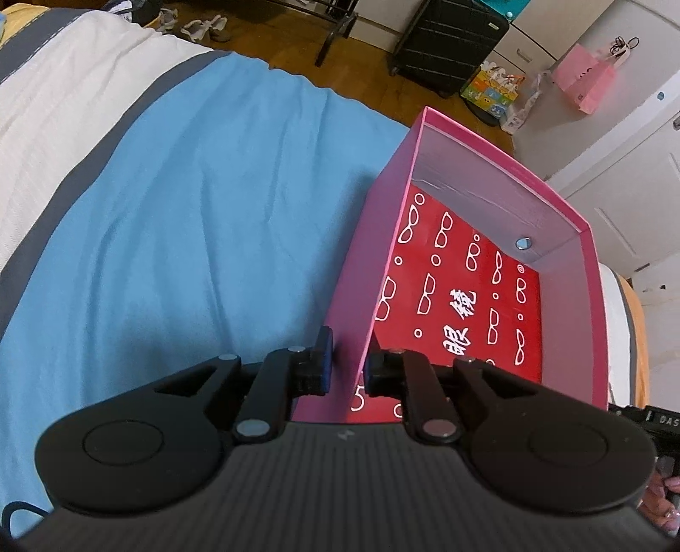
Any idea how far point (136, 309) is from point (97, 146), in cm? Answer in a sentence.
The 3D distance between point (136, 309) and point (97, 146) comes to 15.8 centimetres.
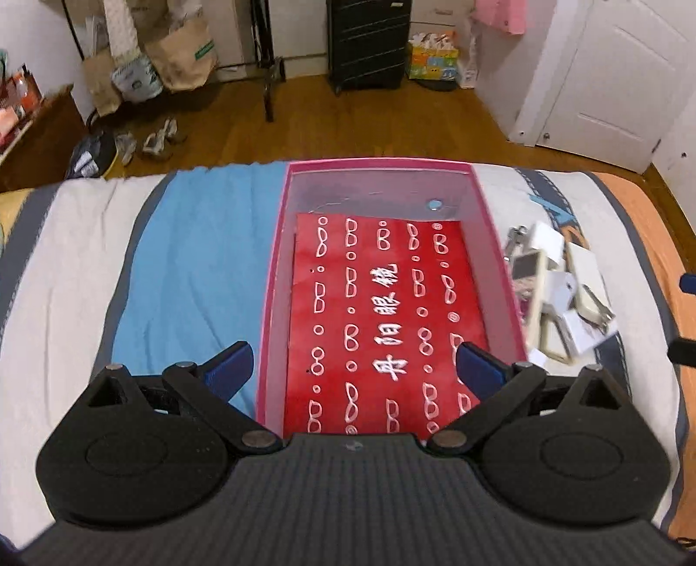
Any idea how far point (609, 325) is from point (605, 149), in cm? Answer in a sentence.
The 3D distance between point (609, 325) and point (605, 149) comes to 144.5 centimetres.
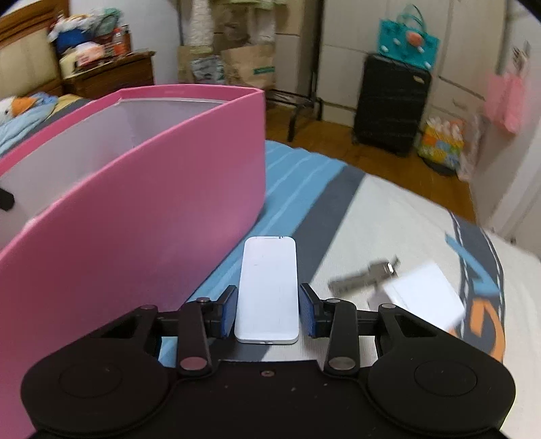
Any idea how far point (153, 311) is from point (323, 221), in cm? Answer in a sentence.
The 3D distance between point (153, 311) and point (323, 221) comes to 17.1 centimetres.
